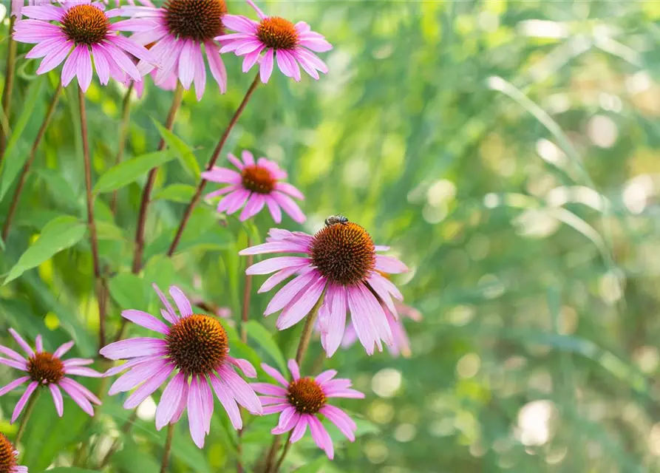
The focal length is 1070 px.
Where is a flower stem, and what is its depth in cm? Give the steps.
Position in the image: (91, 219)
Opposite edges: (80, 88), (104, 345)
Size in pixels = √((104 − 80)² + (345 − 88)²) = 258 px
Actual size ≈ 15.4 cm
Depth = focal length × actual size ÷ size in pixels = 1070 × 15.4 ÷ 258 = 63.9 cm
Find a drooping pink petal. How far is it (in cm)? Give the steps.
Position in the image: (134, 348)
Opposite edges: (98, 352), (166, 345)
Size in pixels = √((166 − 98)² + (352 − 345)²) = 68 px
Actual size ≈ 3.2 cm
Depth = focal length × actual size ÷ size in pixels = 1070 × 3.2 ÷ 68 = 50.4 cm
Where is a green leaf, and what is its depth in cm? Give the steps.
Position in the image: (49, 244)
Opposite edges: (4, 280), (78, 221)
Size in pixels = √((78 − 4)² + (280 − 221)²) = 95 px
Actual size ≈ 5.2 cm
Depth = focal length × actual size ÷ size in pixels = 1070 × 5.2 ÷ 95 = 58.6 cm
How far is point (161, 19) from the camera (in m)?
0.573
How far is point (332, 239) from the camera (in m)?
0.538
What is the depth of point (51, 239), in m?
0.584
